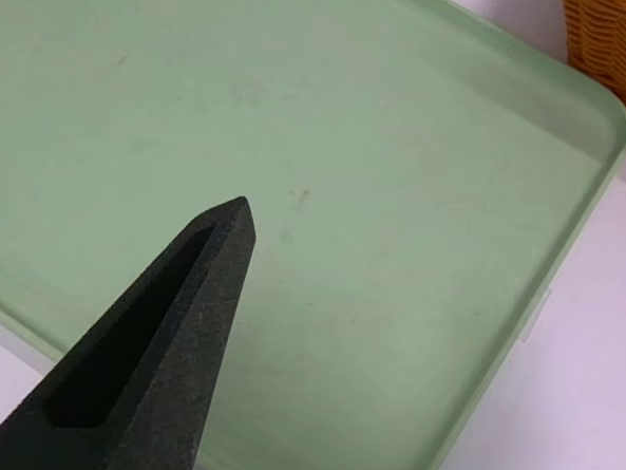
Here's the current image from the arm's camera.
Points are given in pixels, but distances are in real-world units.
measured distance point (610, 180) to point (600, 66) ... 7cm.
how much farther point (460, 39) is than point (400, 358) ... 11cm.
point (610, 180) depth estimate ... 31cm.
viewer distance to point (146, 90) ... 33cm.
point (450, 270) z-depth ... 28cm.
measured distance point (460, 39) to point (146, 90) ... 17cm.
